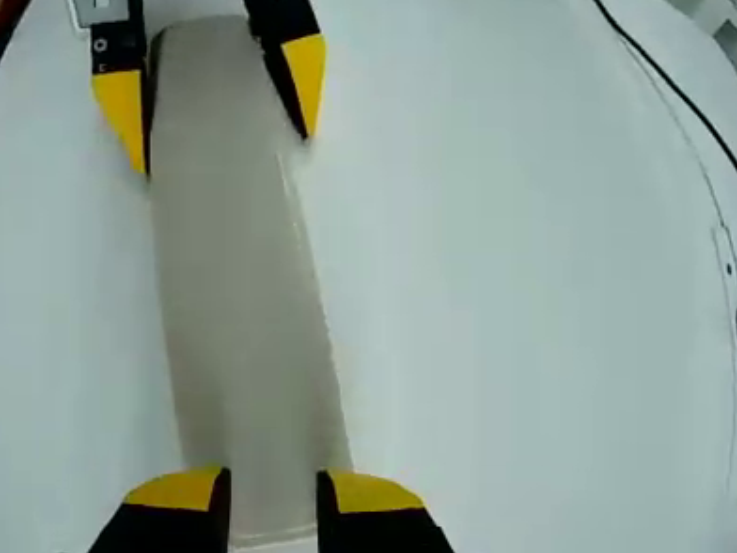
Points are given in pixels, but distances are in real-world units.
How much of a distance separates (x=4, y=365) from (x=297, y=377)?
0.144 m

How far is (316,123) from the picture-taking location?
7.37 inches

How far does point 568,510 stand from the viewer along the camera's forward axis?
0.538 ft

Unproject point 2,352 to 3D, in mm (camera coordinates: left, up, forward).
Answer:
(169, -36, 124)

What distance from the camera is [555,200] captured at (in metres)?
0.207

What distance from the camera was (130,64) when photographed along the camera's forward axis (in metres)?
0.118

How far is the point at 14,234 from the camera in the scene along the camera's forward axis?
14.0cm

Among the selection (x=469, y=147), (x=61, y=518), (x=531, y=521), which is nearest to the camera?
(x=61, y=518)

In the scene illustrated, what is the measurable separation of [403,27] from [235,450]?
0.834ft

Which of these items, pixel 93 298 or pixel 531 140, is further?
pixel 531 140

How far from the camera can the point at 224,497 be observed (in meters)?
0.087

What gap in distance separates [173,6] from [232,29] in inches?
3.39

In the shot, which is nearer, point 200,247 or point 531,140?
point 200,247

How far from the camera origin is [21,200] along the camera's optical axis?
0.475ft

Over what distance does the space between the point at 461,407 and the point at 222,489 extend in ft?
0.365

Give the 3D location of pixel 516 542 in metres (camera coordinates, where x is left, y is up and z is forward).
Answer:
(-0.082, -0.127, 0.155)

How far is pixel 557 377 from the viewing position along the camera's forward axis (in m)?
0.179

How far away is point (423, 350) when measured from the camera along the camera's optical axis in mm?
168

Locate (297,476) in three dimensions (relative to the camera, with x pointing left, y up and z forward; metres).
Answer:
(0.021, -0.067, 0.120)

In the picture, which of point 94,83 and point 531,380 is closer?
point 94,83

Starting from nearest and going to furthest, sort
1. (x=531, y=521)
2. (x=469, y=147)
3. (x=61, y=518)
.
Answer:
(x=61, y=518), (x=531, y=521), (x=469, y=147)

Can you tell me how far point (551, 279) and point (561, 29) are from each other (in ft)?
0.797

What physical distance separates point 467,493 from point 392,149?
166 millimetres
